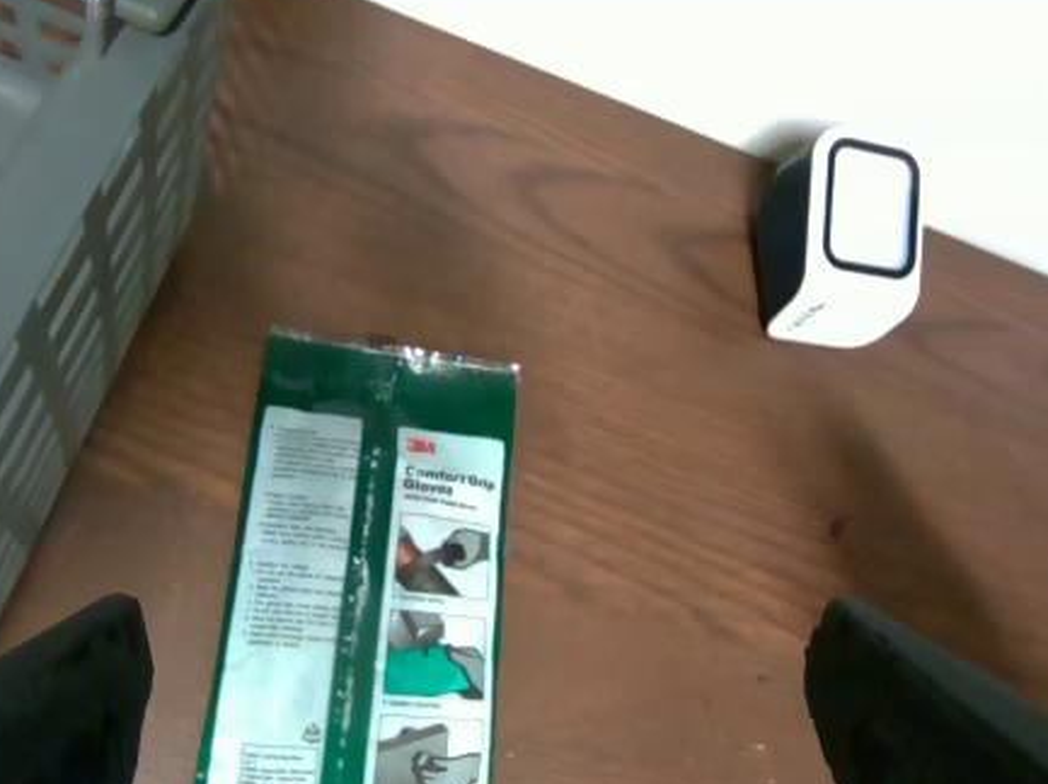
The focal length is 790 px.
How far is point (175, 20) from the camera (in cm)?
24.9
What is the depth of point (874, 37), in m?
0.48
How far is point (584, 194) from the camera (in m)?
0.53
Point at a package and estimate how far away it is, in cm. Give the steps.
Location: (352, 712)
Opposite edges: (236, 562), (500, 595)
Span in the image = √((500 - 236)² + (595 - 562)²) = 266 px
Real span ≈ 13.7 cm
Depth = focal length · real span / span in the image = 790 · 13.7 / 266 = 40.7 cm
